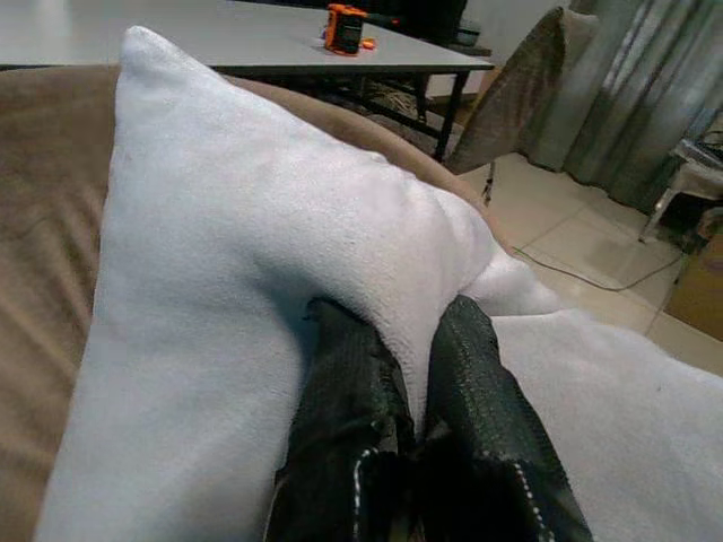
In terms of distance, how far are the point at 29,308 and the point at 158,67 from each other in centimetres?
37.0

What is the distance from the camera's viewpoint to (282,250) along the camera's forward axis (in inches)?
3.54

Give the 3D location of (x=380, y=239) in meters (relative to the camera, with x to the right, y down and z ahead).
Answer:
(0.003, -0.005, 0.079)

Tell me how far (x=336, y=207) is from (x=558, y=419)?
0.211 feet

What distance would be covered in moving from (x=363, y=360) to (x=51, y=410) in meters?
0.469

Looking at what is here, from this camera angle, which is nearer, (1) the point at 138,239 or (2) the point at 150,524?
(2) the point at 150,524

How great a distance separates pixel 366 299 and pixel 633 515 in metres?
0.065

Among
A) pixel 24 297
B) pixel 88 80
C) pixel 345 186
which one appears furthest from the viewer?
pixel 88 80

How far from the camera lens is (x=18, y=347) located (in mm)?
398

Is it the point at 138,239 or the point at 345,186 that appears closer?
the point at 345,186

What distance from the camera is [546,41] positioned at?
3.861 ft

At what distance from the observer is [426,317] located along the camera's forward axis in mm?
73

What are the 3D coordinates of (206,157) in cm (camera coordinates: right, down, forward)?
(-4.0, -2.9, 11.9)

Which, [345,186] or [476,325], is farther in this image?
[345,186]

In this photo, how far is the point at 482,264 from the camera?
110 mm

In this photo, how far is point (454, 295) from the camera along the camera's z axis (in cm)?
8.6

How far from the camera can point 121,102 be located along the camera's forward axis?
14.7cm

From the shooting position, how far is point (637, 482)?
3.48 inches

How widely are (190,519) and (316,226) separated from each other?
0.206 ft

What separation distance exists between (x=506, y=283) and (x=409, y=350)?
0.055 metres

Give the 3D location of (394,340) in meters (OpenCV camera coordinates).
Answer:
(0.005, 0.011, 0.069)

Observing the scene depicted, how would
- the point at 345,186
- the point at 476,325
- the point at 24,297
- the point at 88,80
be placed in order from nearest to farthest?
the point at 476,325 → the point at 345,186 → the point at 24,297 → the point at 88,80

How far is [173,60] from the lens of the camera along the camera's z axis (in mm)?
149
